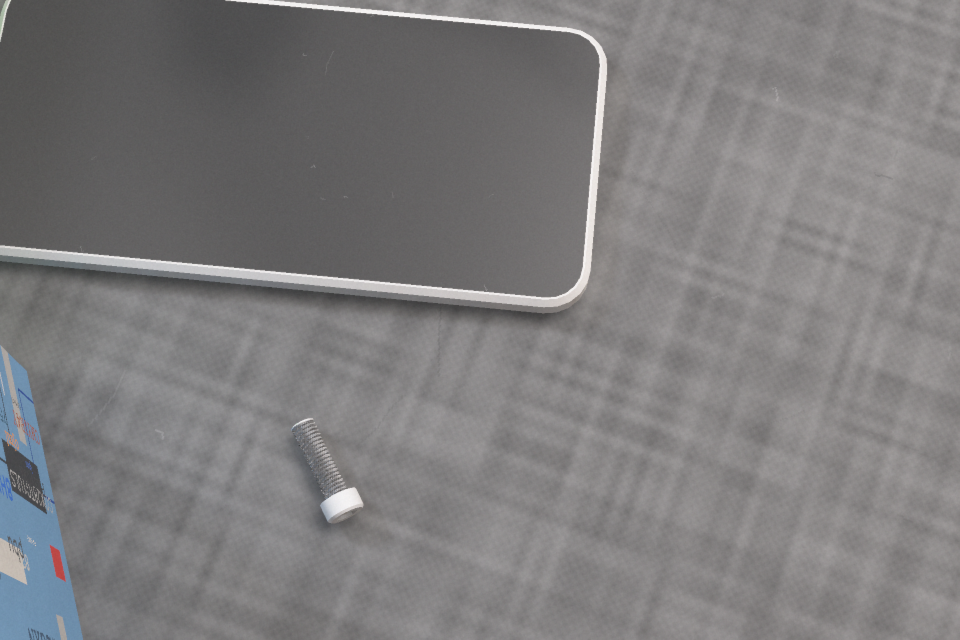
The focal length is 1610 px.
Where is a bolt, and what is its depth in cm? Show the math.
Position in the image: (326, 474)
Edges: (300, 422), (348, 517)
Size in the image = sqrt((348 - 300)^2 + (517 - 422)^2) = 106 px
Physical size: about 2.6 cm
Depth = focal length * physical size / size in the image = 1610 * 2.6 / 106 = 39.5 cm
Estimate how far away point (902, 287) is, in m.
0.40
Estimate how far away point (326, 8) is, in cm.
41.2
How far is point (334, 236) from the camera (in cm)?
39.3
